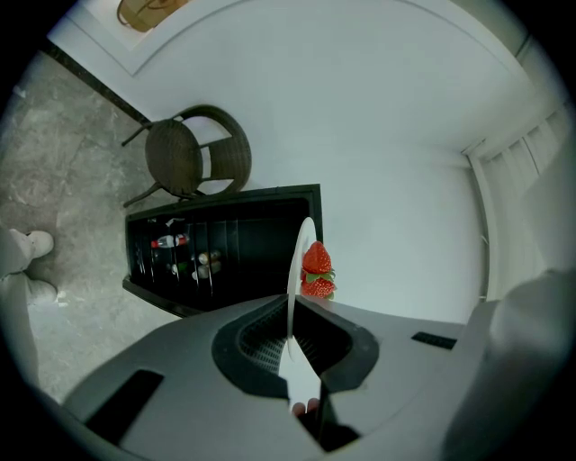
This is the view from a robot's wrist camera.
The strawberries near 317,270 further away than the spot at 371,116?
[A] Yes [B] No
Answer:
[B] No
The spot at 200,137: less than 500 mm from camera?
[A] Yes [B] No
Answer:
[B] No
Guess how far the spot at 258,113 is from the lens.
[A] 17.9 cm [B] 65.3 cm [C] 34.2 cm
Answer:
[B] 65.3 cm
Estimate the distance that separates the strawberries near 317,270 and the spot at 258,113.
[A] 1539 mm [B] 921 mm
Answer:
[B] 921 mm
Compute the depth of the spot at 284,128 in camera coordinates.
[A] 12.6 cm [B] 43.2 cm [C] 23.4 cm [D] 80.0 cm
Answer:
[D] 80.0 cm
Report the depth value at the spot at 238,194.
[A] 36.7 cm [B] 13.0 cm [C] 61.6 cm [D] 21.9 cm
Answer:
[A] 36.7 cm
